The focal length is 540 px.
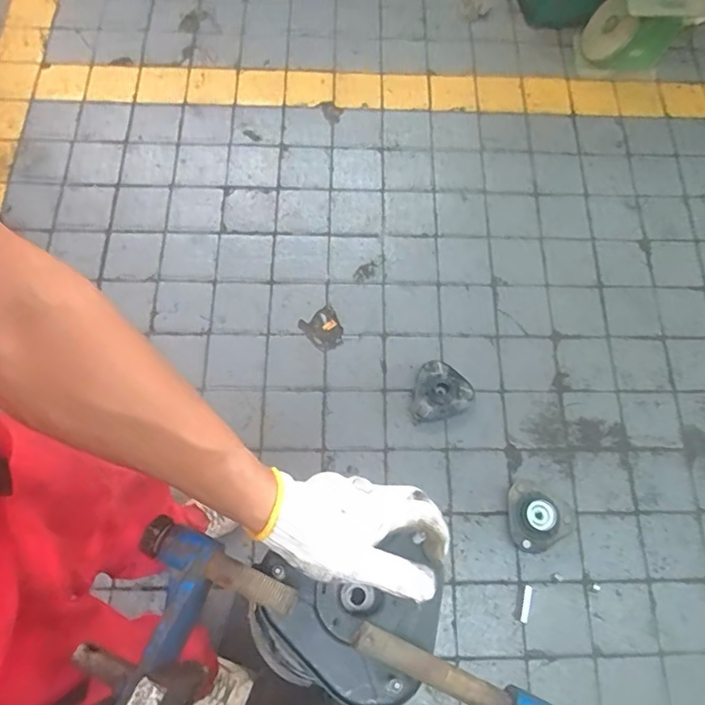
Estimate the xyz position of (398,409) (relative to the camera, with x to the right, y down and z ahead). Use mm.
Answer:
(118, 145, 1374)

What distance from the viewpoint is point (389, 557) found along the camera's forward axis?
44.3cm

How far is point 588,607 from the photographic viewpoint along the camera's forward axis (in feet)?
3.952

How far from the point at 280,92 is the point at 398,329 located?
87.0 centimetres

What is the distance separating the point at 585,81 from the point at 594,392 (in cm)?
106.0

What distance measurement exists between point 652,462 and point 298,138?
52.63 inches

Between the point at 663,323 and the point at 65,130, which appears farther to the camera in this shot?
the point at 65,130

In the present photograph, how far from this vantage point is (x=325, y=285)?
149.3 centimetres

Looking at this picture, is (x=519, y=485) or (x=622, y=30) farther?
(x=622, y=30)

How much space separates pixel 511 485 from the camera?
1.291 metres

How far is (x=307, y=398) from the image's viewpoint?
1390 millimetres

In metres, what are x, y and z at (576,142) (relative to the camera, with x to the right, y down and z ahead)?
(0.676, -0.633, 1.649)

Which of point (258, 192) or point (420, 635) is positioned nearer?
point (420, 635)

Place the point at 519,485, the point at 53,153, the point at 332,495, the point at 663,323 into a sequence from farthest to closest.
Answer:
the point at 53,153, the point at 663,323, the point at 519,485, the point at 332,495

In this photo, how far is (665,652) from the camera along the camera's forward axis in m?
1.187

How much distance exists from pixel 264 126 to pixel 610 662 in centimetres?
168.9

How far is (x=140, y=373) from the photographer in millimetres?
367

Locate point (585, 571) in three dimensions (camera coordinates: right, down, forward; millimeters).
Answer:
(538, 504, 1227)

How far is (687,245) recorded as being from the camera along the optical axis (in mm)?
1539

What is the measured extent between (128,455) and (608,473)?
1.257m

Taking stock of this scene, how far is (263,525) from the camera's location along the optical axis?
0.426 m

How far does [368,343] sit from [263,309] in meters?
0.296

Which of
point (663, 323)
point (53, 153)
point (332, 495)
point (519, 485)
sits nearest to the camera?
point (332, 495)
